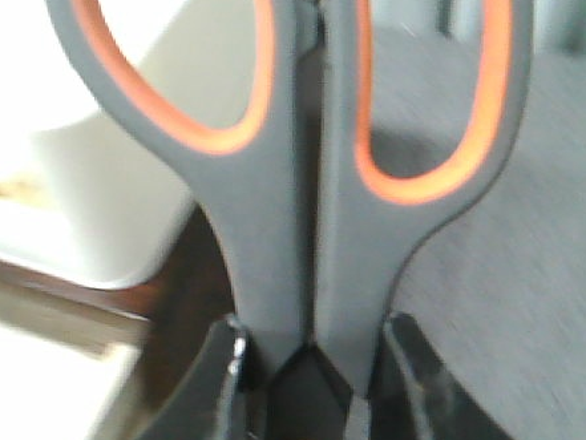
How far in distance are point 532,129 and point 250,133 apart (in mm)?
532

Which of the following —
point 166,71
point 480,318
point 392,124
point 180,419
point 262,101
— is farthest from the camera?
point 392,124

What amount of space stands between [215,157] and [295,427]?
5.3 centimetres

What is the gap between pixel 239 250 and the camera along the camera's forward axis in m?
0.115

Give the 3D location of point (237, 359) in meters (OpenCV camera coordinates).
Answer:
(-0.008, 0.021, 0.100)

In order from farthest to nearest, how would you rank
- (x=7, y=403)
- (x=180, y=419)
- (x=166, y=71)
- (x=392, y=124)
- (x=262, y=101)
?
(x=392, y=124) → (x=7, y=403) → (x=166, y=71) → (x=262, y=101) → (x=180, y=419)

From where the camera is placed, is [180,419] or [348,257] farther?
[348,257]

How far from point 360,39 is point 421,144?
0.490 metres

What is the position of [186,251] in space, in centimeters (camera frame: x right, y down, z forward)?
(-4.0, 1.2, 24.4)

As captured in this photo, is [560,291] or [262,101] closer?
[262,101]

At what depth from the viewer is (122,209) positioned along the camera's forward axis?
209 millimetres

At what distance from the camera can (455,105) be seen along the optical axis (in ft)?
2.014

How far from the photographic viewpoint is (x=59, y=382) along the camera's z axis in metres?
0.297

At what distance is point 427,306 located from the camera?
469mm

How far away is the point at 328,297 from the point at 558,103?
1.846 ft

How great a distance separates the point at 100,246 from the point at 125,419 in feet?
0.240

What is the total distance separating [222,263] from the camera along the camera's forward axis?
271 mm

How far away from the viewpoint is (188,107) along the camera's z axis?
234mm

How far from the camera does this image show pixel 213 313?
0.908ft

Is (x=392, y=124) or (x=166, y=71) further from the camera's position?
(x=392, y=124)

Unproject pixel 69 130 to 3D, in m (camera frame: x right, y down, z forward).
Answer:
(-0.062, -0.025, 0.181)

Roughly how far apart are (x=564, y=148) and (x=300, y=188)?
0.519 meters

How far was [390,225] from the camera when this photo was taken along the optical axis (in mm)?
114
